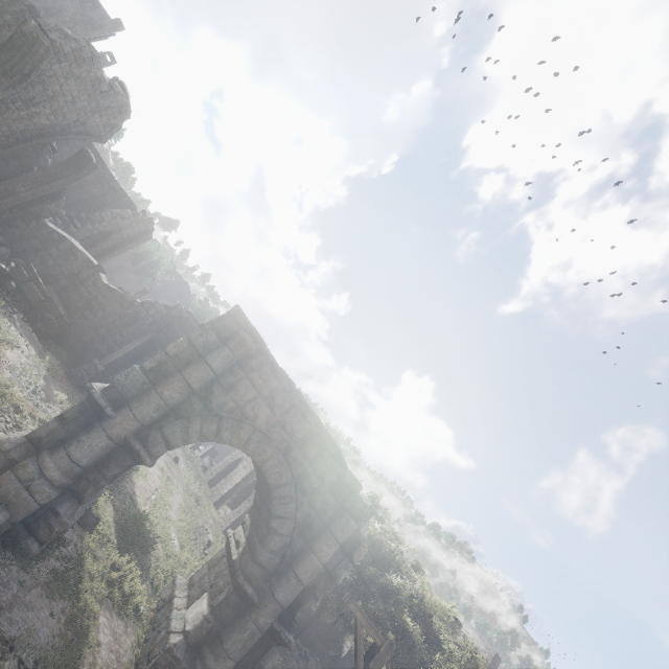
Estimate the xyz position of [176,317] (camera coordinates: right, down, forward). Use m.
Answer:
(-8.65, -0.94, 18.27)

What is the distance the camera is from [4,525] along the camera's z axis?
20.7 ft

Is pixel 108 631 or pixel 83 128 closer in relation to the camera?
pixel 108 631

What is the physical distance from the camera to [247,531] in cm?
976

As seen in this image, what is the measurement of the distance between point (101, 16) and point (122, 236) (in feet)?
143

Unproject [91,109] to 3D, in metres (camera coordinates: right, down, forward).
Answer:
(-9.63, -8.92, 13.25)

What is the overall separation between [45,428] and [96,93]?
12839 millimetres

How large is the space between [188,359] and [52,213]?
49.4ft

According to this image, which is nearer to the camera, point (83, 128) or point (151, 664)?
point (151, 664)

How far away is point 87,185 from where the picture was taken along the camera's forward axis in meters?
25.2

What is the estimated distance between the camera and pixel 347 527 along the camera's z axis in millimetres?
8969

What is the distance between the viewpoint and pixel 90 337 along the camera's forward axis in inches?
654

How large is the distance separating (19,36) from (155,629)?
16773 mm

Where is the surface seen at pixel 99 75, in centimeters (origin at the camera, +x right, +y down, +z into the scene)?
(-852, -939, 1214)

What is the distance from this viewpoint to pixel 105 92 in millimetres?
12938

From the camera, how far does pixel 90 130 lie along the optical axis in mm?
14164

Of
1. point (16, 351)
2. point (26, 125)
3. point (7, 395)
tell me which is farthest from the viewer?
point (26, 125)

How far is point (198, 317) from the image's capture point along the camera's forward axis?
46688 mm

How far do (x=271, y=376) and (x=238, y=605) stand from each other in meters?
5.47

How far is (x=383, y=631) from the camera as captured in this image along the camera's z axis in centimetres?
740

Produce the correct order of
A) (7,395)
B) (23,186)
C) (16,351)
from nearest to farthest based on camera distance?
(7,395), (16,351), (23,186)

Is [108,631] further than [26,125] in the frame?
No

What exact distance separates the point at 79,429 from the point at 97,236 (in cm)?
2090
